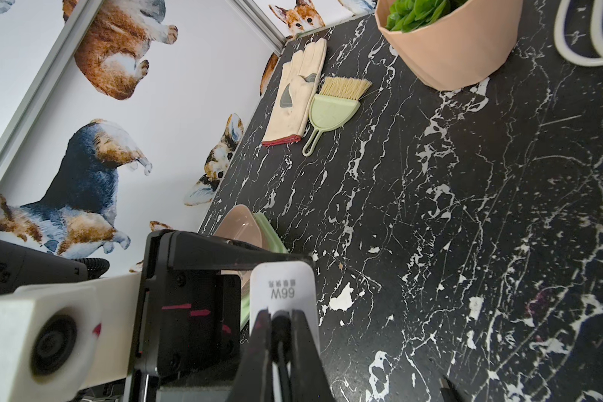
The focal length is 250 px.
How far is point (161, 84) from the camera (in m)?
0.643
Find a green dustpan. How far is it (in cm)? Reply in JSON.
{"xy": [331, 111], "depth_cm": 48.0}
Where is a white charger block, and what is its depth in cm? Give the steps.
Pixel: (281, 282)
Edge pixels: (250, 308), (316, 305)
Span in pixels = sqrt((316 - 250)^2 + (308 - 305)^2) = 66 px
True span ≈ 2.6 cm
Distance from the camera = focal length * true span / span in pixels = 250 * 2.6 / 66 = 9.8 cm
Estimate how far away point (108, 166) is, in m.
0.612
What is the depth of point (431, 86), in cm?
34.3
